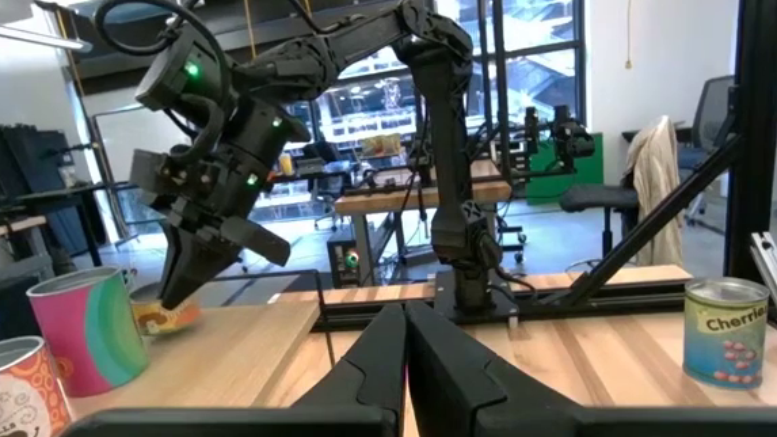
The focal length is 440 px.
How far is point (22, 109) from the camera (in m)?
3.96
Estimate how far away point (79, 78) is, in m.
4.51
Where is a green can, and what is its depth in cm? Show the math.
Position in the image: (726, 300)
Edges: (719, 385), (728, 277)
Size in the image = sqrt((728 - 719)^2 + (385 - 277)^2) = 108 px
Real size: about 11.3 cm
Distance from the camera = focal length * real size / size in the image = 440 * 11.3 / 108 = 46.0 cm
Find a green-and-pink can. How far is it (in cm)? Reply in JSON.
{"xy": [80, 303], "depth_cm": 31.6}
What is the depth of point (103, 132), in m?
4.69
